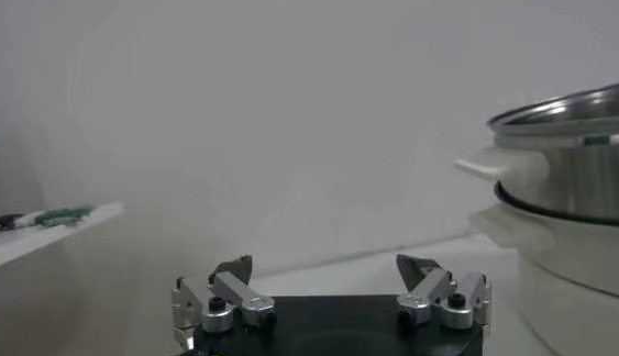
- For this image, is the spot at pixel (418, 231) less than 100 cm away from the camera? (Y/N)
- Y
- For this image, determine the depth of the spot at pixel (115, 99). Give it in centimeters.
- 64.7 cm
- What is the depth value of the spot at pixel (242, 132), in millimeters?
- 646 mm
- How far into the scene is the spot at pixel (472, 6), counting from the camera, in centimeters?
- 58.6 cm
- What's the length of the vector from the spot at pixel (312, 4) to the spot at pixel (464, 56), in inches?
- 10.4 in
